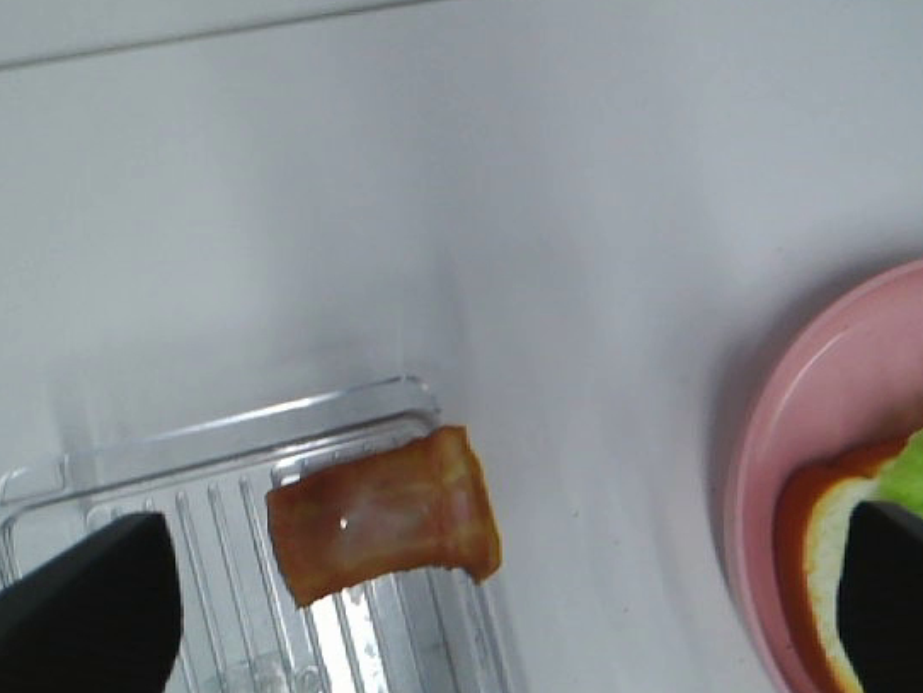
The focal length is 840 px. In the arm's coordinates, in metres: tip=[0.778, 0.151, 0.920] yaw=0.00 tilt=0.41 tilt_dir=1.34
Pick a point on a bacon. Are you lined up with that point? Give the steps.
Bacon: at (407, 506)
Going straight down, the gripper lands at: (458, 472)
Error right in the image ≈ -0.014 m
Error up in the image ≈ -0.020 m
Image right, in the arm's axes = (cos(yaw), sin(yaw)) = (cos(0.00), sin(0.00)) = (1.000, 0.000)
Image up, in the arm's axes = (-sin(yaw), cos(yaw)) = (0.000, 1.000)
Move = error right × image right + error up × image up = -0.014 × (1.000, 0.000) + (-0.020) × (0.000, 1.000) = (-0.014, -0.020) m
Target = tip + move = (0.778, 0.151) + (-0.014, -0.020) = (0.764, 0.131) m
Distance to move = √((-0.014)² + (-0.020)²) = 0.024 m
Lined up (within 0.02 m)? 0.024 ≥ 0.02, so no
